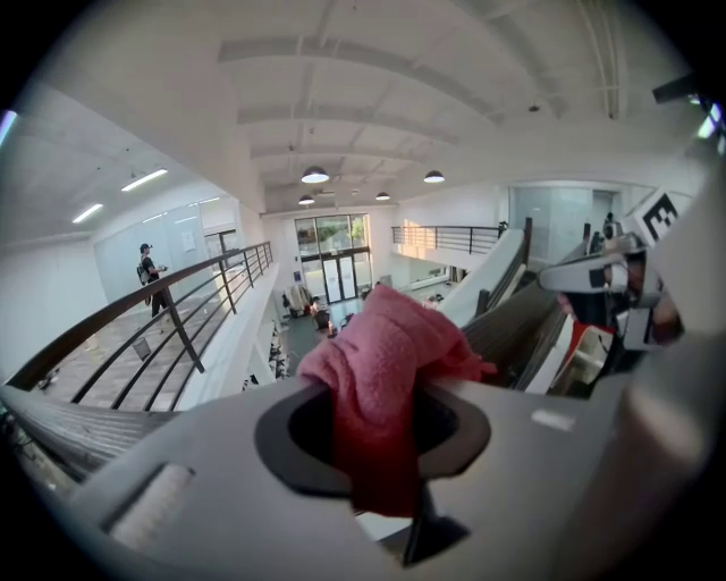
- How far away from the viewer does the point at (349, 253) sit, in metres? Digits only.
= 8.15
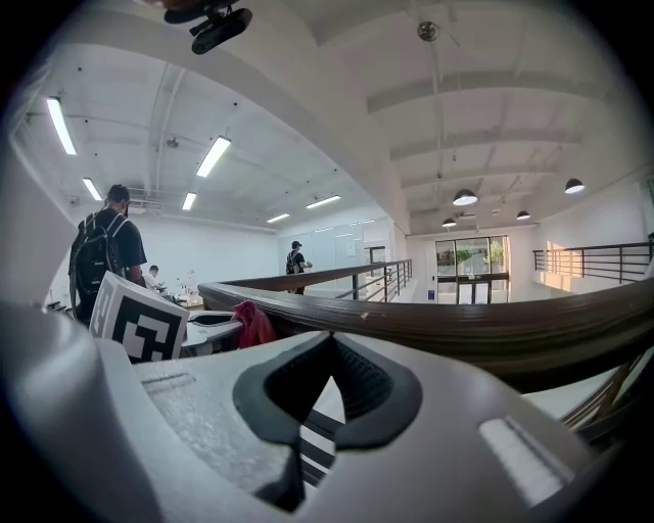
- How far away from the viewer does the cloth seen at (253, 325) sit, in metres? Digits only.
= 0.18
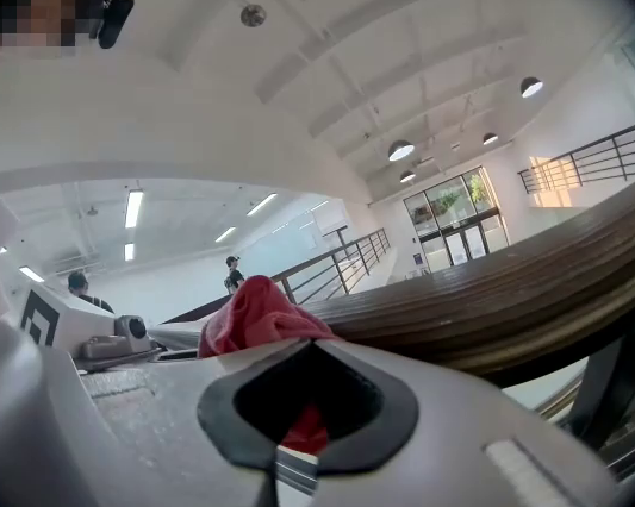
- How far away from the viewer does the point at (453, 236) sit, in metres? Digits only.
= 6.04
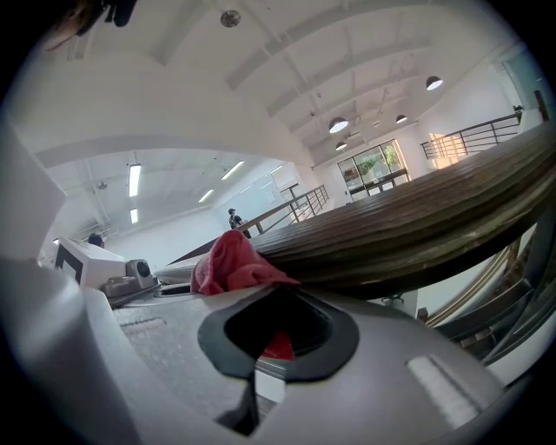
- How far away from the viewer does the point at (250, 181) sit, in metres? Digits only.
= 5.47
